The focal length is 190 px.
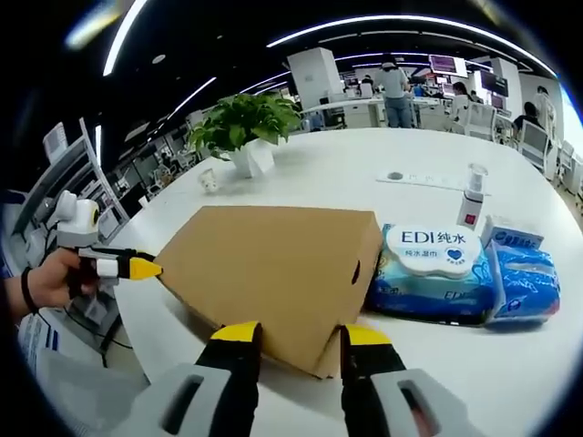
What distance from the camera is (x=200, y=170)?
1.18 metres

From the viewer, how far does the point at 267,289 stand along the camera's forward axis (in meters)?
0.14

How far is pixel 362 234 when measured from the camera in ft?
0.49

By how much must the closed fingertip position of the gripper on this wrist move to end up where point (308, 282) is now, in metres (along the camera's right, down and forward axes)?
(-0.005, -0.022, 0.005)

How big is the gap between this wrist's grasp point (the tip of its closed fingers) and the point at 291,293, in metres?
0.02

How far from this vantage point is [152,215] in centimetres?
79.2

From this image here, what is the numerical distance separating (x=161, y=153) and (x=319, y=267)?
6762mm

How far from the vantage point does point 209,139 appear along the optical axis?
1.682 feet

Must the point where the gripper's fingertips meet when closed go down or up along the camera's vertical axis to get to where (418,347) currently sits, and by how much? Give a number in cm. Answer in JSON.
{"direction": "down", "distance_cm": 6.0}

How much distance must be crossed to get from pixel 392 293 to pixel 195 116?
279.91 inches

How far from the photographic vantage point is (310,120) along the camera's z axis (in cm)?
345.1

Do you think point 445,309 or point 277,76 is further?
point 277,76

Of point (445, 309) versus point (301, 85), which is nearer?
point (445, 309)

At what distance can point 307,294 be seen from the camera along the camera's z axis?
12.7 cm

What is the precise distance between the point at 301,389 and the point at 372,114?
3337 mm

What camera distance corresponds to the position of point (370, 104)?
7.500ft

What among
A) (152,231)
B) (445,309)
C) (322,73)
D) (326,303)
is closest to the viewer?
(326,303)

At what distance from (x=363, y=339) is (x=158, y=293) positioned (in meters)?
0.41

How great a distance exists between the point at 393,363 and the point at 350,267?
7.7 centimetres

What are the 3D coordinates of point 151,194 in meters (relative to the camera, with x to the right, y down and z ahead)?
(-3.633, -1.005, 3.615)

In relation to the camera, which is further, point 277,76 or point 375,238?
point 277,76

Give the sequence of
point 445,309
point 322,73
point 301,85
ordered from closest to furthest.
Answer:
point 445,309, point 322,73, point 301,85

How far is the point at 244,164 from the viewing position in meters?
0.61

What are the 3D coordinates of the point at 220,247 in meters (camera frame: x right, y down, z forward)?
(-0.084, 0.013, 0.193)

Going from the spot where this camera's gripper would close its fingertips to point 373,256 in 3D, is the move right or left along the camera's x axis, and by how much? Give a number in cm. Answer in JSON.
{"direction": "right", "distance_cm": 5.8}

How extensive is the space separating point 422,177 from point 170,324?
1.965ft

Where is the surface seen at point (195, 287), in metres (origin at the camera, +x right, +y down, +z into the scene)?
(-0.101, 0.050, 0.162)
